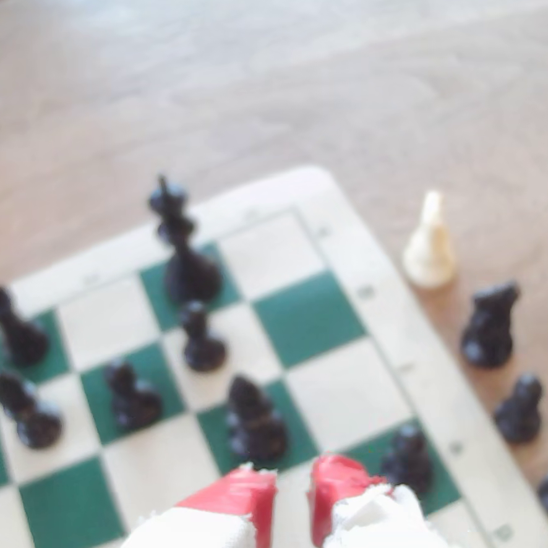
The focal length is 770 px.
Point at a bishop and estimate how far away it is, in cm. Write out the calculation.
Pixel: (253, 420)
Opposite edges: (229, 424), (280, 418)
Size in the image = √((280 - 229)² + (424 - 418)²) = 51 px
True size ≈ 1.6 cm
Depth = focal length · true size / size in the image = 770 · 1.6 / 51 = 24.2 cm
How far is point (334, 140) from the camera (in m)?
0.32
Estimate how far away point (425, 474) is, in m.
0.24
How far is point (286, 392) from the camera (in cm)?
26.6
